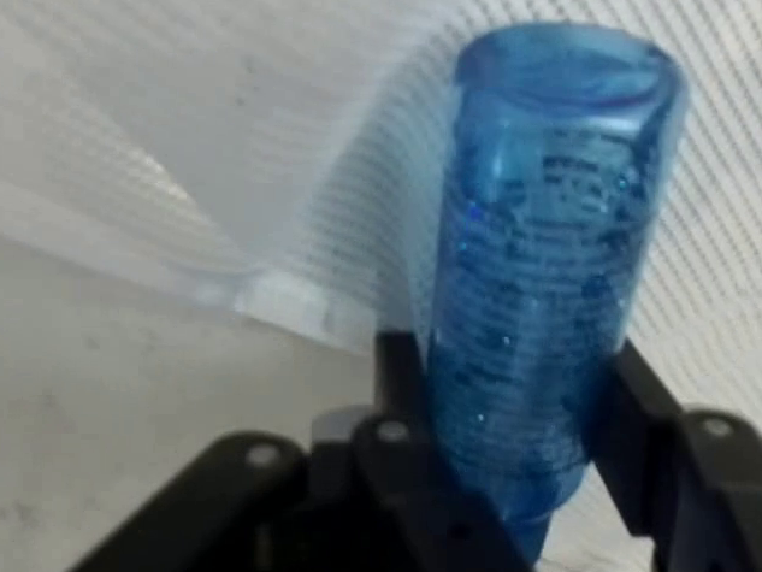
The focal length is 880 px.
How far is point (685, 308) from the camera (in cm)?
17.8
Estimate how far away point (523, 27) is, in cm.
13.2
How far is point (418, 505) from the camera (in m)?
0.101
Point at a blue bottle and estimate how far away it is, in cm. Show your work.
Location: (545, 260)
Edges: (437, 258), (628, 309)
Span in pixels = √((628 − 437)² + (309 − 258)²) = 198 px
Real span ≈ 3.0 cm
Distance from the camera = focal length × real span / span in pixels = 880 × 3.0 / 198 = 13.3 cm
